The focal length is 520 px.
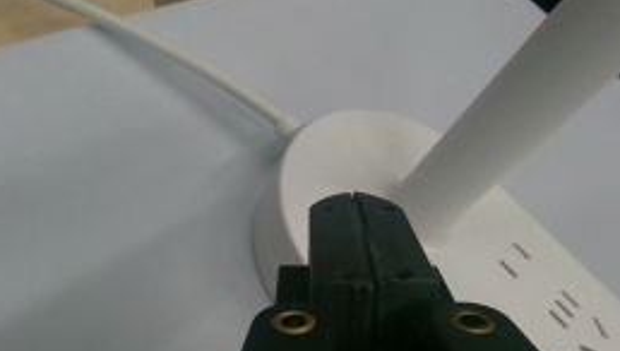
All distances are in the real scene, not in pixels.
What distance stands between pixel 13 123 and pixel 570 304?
20.8cm

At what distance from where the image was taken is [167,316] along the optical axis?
0.160m

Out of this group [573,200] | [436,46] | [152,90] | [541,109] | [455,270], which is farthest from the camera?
[436,46]

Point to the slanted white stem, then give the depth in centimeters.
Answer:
[541,85], 12.9 centimeters

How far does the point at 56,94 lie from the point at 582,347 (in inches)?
8.23

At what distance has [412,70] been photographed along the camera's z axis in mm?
294

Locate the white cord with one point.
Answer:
(97, 13)

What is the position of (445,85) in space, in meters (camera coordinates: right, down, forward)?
(0.076, -0.050, 0.298)

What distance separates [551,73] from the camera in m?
0.127

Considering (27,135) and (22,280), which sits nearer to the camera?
(22,280)

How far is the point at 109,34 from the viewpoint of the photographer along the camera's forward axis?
0.729 feet

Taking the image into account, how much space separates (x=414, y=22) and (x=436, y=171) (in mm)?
192

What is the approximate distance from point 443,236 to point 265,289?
0.063 meters

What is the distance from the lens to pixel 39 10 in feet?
0.795

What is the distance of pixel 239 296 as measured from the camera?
0.567ft

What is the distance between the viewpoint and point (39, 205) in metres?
0.166

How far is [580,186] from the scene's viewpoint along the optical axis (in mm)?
291

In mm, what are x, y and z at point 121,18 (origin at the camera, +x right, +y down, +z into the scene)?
(-79, -65, 219)

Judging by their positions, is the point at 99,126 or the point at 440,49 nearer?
the point at 99,126
